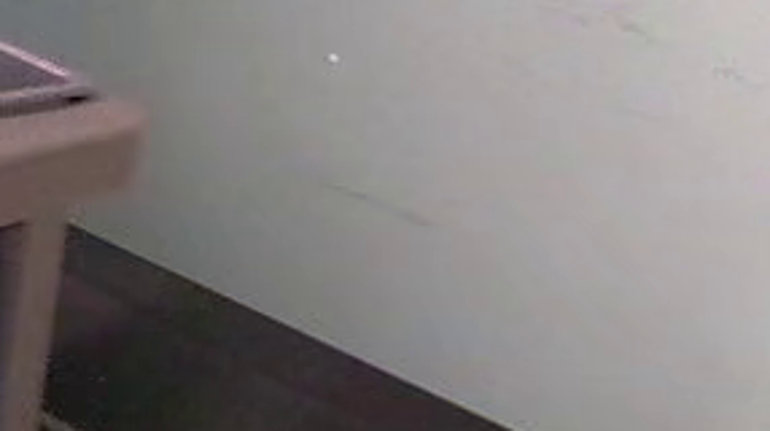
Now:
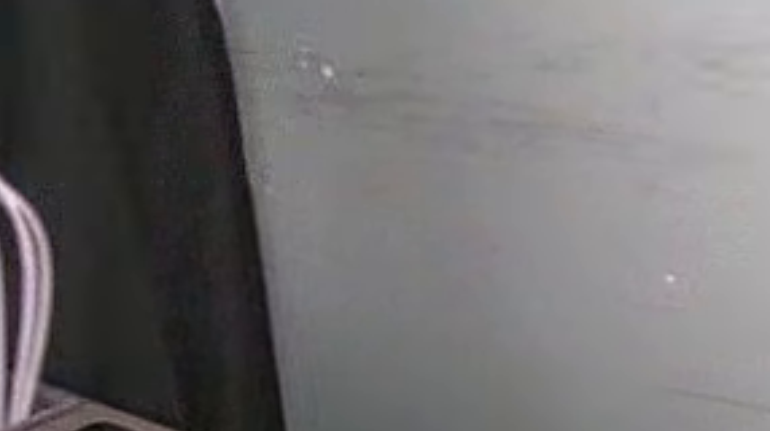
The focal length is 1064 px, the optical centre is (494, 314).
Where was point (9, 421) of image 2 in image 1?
out of view
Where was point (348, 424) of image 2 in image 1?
out of view
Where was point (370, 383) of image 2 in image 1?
out of view
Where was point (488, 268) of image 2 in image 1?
out of view
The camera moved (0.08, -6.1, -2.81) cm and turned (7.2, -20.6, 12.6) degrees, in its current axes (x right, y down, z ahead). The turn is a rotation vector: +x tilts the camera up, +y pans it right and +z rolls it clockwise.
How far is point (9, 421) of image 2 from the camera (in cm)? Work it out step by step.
In image 1: out of view, so can't triangulate
Depth by eye ~ 31.7 cm
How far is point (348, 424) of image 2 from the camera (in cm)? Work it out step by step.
In image 1: out of view, so can't triangulate
Depth by eye ~ 105.4 cm
